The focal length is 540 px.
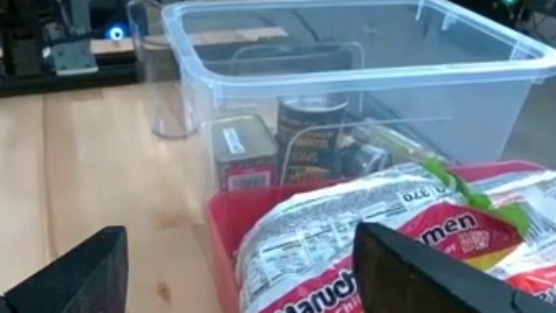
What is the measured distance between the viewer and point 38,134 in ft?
1.78

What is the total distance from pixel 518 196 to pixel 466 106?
96 mm

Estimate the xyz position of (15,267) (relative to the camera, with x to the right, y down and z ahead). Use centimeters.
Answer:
(-19.1, 8.1, 36.7)

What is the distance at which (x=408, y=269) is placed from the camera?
0.309 feet

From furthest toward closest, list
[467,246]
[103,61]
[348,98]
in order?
1. [103,61]
2. [348,98]
3. [467,246]

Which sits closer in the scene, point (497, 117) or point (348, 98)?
point (348, 98)

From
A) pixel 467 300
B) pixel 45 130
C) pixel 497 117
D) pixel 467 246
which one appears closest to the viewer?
pixel 467 300

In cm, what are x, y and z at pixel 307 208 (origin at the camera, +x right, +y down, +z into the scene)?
(1.4, 2.7, 27.9)

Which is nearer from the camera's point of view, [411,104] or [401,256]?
[401,256]

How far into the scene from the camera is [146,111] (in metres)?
0.60

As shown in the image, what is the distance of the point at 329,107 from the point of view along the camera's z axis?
0.35m

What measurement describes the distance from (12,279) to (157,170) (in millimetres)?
176

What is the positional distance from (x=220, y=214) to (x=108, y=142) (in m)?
0.24

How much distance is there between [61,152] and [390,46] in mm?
333

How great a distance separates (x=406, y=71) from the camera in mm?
347

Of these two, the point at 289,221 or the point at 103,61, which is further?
the point at 103,61

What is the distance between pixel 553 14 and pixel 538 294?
11.551 ft

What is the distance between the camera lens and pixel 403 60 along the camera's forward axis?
52.5cm

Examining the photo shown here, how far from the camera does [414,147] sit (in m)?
0.38

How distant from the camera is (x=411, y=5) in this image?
1.653ft

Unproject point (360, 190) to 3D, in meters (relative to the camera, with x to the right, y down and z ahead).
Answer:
(0.041, 0.018, 0.285)

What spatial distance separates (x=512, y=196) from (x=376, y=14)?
25.4 centimetres

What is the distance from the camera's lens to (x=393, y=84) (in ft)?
1.14
